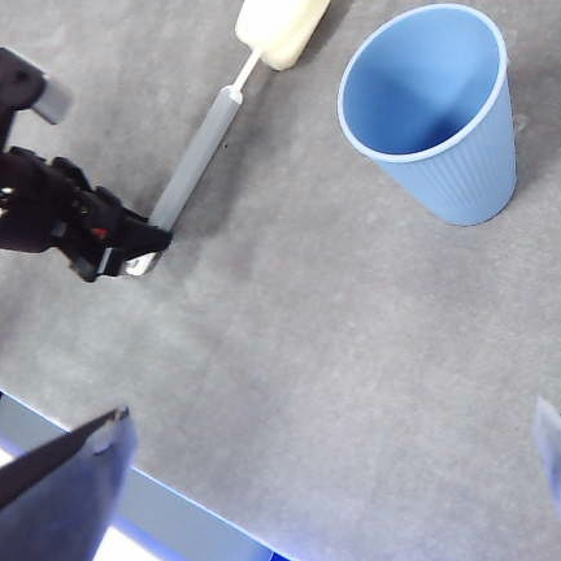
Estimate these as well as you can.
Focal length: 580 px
In its own frame, the gripper should go toward the ribbed light blue cup at (x=425, y=96) by 5 cm right and 6 cm up.
The along-axis distance from the fingertips to the ribbed light blue cup at (x=425, y=96) works out to 25 cm.
